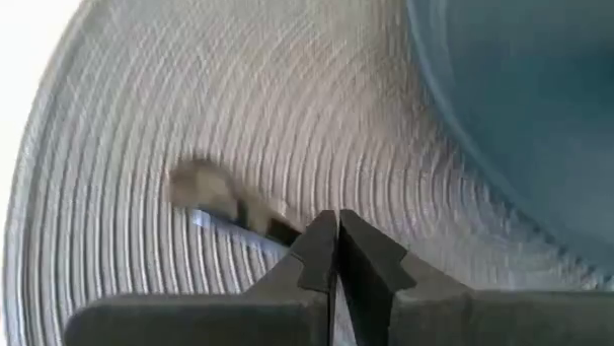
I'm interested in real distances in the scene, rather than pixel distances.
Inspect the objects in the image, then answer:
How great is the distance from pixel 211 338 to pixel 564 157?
0.135 m

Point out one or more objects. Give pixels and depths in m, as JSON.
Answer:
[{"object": "placemat", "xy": [184, 113], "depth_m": 0.123}, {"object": "thin metal utensil", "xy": [220, 206], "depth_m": 0.113}]

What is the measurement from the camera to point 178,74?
126mm

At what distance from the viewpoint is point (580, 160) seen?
11.8cm

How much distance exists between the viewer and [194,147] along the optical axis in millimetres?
119

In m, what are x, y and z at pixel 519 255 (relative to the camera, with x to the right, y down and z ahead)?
(0.073, 0.028, 0.112)

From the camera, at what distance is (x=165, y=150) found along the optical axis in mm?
119

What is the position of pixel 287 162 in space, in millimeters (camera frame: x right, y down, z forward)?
(-7, -4, 117)

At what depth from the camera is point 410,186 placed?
0.116m

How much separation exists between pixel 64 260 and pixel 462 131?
147mm

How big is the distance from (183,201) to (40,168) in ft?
0.183

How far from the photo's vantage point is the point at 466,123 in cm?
11.9

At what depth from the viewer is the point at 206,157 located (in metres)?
0.118

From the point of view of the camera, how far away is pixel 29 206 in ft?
0.378

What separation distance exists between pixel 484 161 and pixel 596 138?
0.043m
